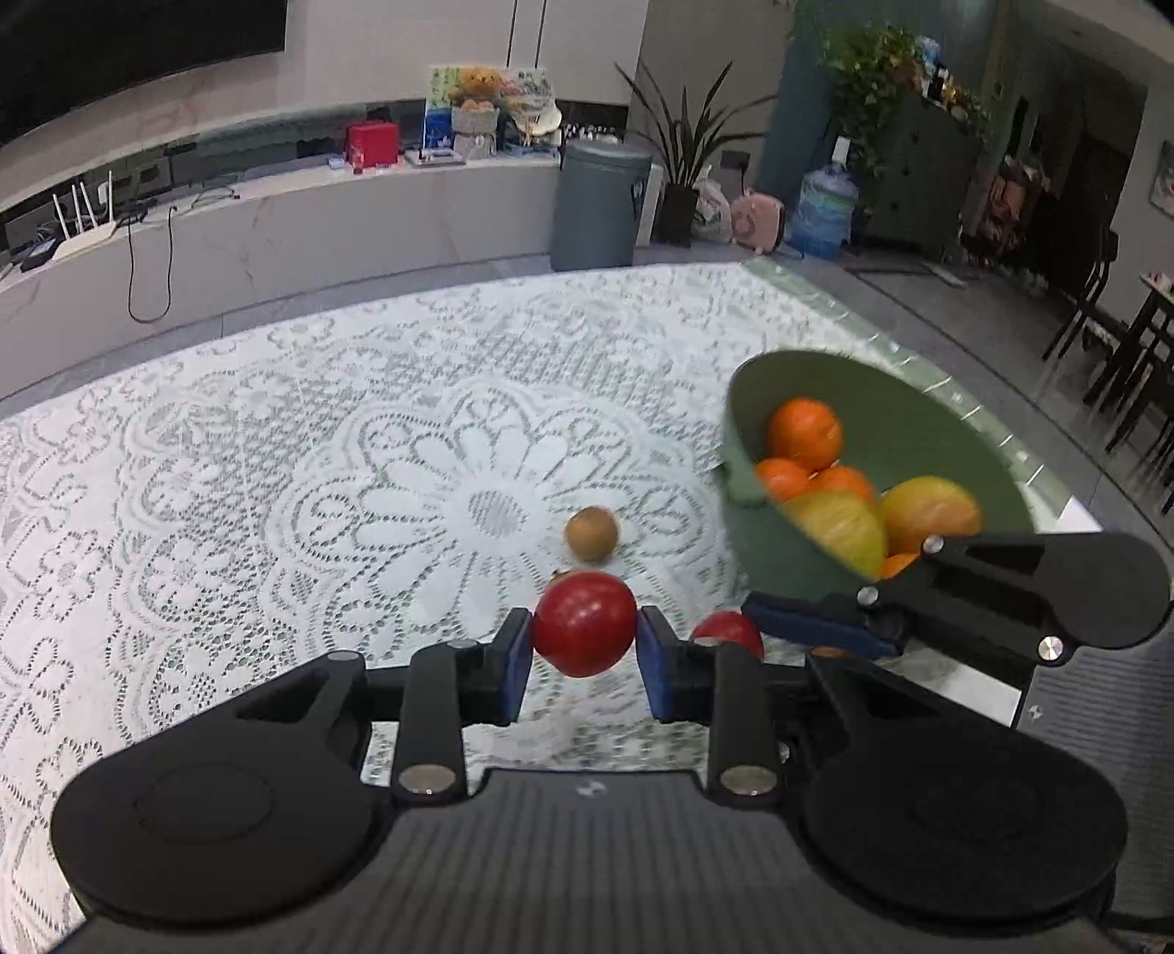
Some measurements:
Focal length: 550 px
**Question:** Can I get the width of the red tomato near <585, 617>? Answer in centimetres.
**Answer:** 2.7 centimetres

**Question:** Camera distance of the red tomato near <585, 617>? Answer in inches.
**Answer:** 5.6 inches

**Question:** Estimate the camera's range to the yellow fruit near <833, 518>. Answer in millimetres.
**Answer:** 237 millimetres

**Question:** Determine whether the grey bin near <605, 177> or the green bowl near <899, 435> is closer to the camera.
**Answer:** the green bowl

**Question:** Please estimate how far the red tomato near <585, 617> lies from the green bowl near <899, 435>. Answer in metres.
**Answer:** 0.284 metres

